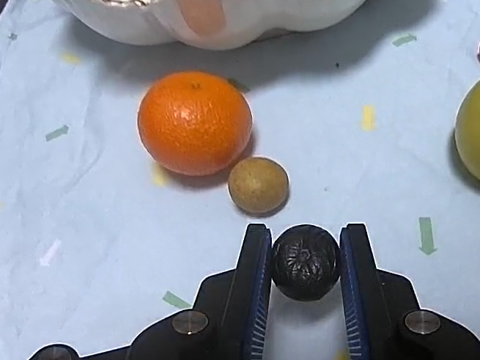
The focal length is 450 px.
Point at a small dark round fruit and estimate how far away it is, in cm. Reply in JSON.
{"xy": [303, 254], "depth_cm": 11.8}
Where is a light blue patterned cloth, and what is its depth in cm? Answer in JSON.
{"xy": [72, 241], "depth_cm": 17.4}
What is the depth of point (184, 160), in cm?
17.0
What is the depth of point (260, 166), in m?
0.170
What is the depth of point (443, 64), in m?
0.218
